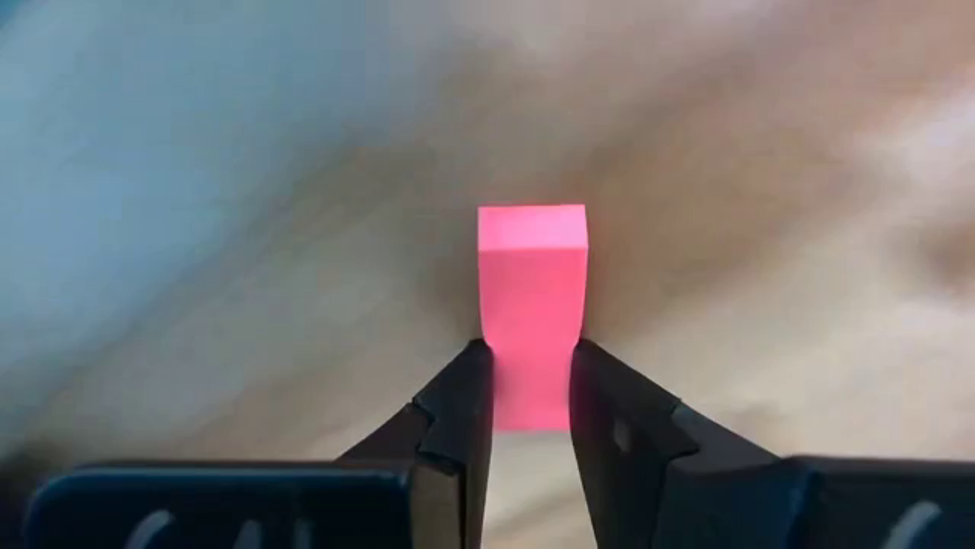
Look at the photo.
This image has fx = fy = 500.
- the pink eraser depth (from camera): 92 mm
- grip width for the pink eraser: 20 mm
